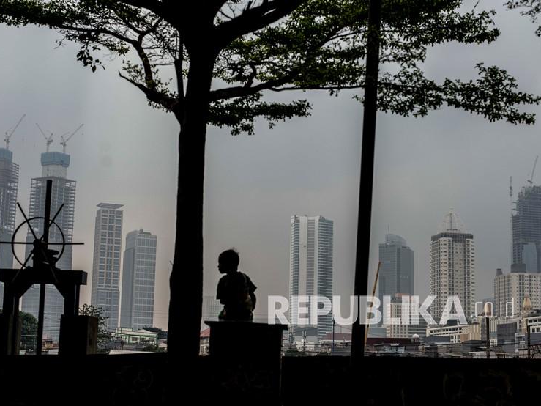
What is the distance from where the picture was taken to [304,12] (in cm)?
1091

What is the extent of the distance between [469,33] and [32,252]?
6.37m

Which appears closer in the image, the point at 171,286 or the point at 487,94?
the point at 171,286

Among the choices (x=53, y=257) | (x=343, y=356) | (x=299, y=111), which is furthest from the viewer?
(x=299, y=111)

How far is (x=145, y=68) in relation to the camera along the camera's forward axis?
10.7 metres

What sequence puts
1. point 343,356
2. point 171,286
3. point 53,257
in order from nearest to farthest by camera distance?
point 343,356 → point 171,286 → point 53,257

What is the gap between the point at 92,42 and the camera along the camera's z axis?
1068 centimetres

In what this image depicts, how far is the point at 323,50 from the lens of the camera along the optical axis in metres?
10.4

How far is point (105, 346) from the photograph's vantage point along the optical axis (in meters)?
77.7

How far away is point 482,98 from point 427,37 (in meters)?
1.18

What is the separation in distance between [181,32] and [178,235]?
2.19 metres

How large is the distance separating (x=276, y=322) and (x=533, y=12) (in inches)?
291

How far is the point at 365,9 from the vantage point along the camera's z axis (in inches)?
410

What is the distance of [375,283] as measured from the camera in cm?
809

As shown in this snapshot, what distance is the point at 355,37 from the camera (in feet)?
33.9

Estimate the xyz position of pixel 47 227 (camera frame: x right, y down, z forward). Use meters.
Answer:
(-2.75, 0.30, 9.43)

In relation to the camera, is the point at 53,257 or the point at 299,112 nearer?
the point at 53,257

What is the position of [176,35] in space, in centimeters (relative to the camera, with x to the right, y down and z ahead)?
(-142, -251, 1148)

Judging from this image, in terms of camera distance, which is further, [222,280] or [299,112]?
[299,112]

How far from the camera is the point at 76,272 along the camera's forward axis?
9252 mm

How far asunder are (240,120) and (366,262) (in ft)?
23.5

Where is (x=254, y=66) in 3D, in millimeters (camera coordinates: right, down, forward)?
(-209, -1771, 9951)

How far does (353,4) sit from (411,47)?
1.15m
